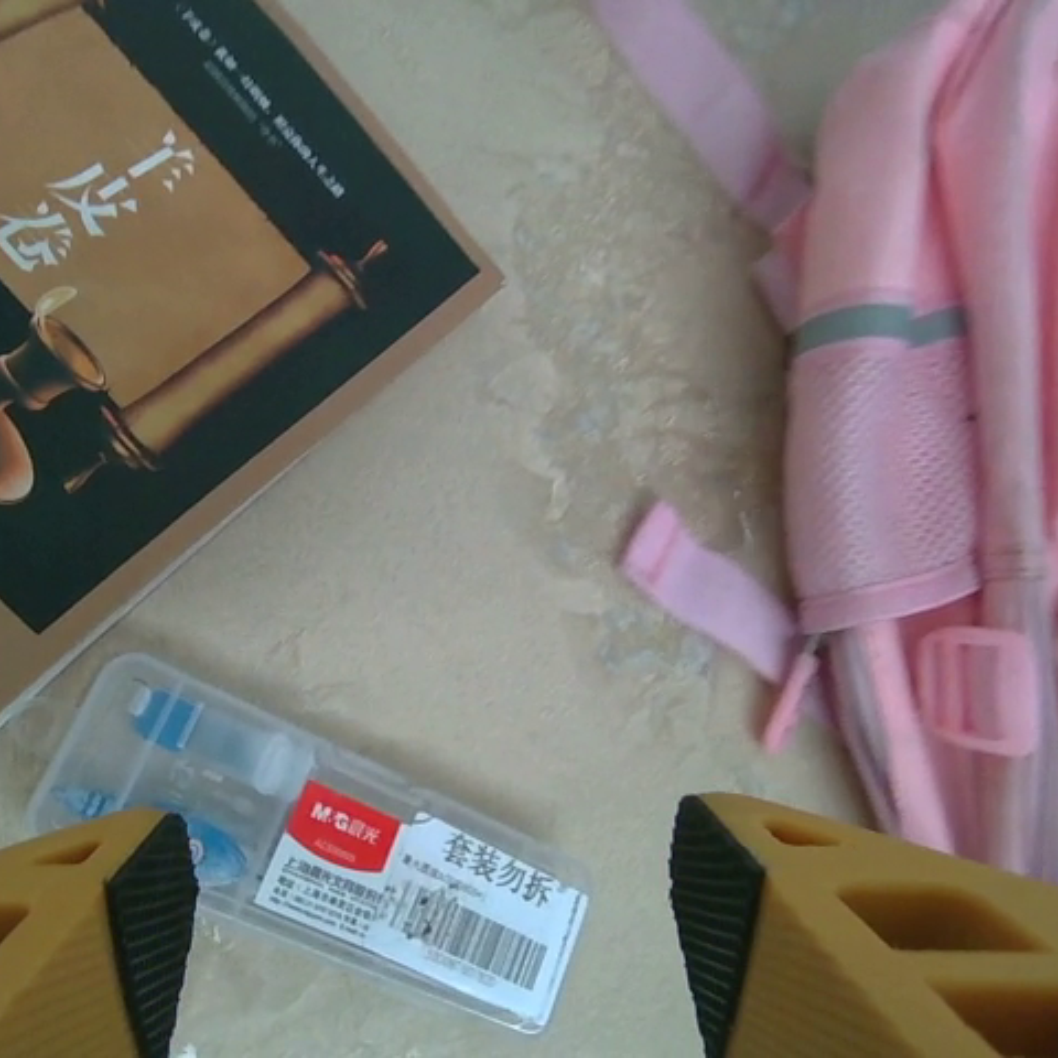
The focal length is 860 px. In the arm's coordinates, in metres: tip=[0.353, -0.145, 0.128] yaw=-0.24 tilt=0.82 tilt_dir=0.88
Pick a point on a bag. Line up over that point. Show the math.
Bag: at (951, 252)
Going straight down, the gripper lands at: (221, 796)
Offset right in the image ≈ 0.181 m
Offset up in the image ≈ 0.146 m
Image right, in the arm's axes = (cos(yaw), sin(yaw)) = (cos(-0.24), sin(-0.24)) = (0.971, -0.238)
Image up, in the arm's axes = (-sin(yaw), cos(yaw)) = (0.238, 0.971)
Move = offset right × image right + offset up × image up = 0.181 × (0.971, -0.238) + 0.146 × (0.238, 0.971) = (0.210, 0.099) m
Goal = tip + move = (0.353, -0.145) + (0.210, 0.099) = (0.563, -0.046) m
Length of the move = √(0.210² + 0.099²) = 0.232 m
Lined up already (within 0.02 m)? 0.232 ≥ 0.02, so no
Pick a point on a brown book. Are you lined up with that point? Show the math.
Brown book: at (69, 263)
Going straight down, the gripper lands at: (221, 796)
Offset right in the image ≈ -0.043 m
Offset up in the image ≈ 0.109 m
Image right, in the arm's axes = (cos(yaw), sin(yaw)) = (cos(-0.24), sin(-0.24)) = (0.971, -0.238)
Image up, in the arm's axes = (-sin(yaw), cos(yaw)) = (0.238, 0.971)
Move = offset right × image right + offset up × image up = -0.043 × (0.971, -0.238) + 0.109 × (0.238, 0.971) = (-0.016, 0.116) m
Goal = tip + move = (0.353, -0.145) + (-0.016, 0.116) = (0.337, -0.029) m
Length of the move = √((-0.016)² + 0.116²) = 0.117 m
Lined up (within 0.02 m)? 0.117 ≥ 0.02, so no
